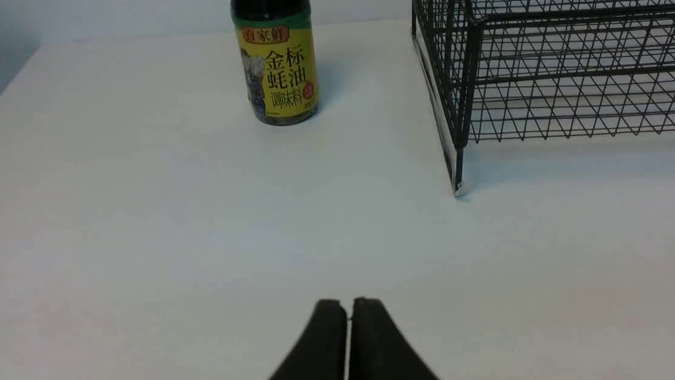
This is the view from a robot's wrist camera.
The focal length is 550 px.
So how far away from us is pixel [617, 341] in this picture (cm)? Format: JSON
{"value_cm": 25.8}
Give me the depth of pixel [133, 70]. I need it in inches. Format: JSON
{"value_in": 19.8}
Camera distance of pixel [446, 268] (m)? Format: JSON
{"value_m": 0.300}
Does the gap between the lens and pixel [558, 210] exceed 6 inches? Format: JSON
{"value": true}
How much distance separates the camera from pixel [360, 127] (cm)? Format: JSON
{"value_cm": 41.1}
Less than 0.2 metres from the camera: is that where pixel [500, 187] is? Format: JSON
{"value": false}
